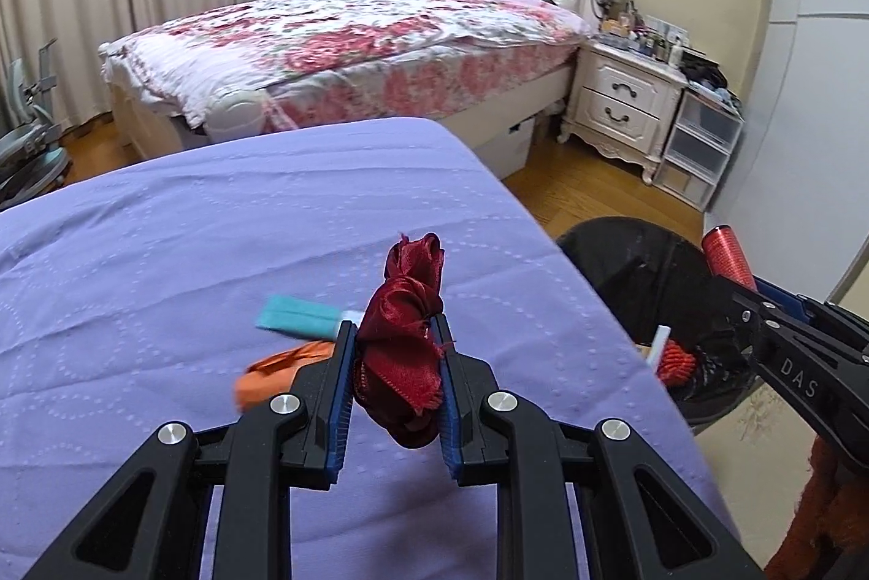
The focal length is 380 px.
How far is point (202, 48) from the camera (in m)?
0.708
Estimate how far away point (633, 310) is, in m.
0.398
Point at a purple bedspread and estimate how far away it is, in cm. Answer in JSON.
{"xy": [92, 315], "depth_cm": 19.6}
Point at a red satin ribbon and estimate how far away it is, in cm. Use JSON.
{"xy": [395, 376], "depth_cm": 9.6}
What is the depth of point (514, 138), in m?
1.385
